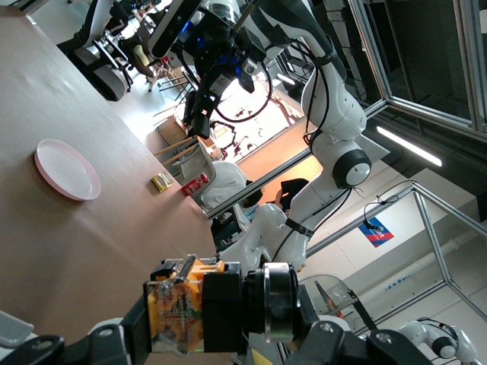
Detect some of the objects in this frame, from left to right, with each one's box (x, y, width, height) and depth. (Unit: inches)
pink plate: [35, 139, 65, 62], 30.4 in
red soda can: [180, 173, 29, 23], 61.7 in

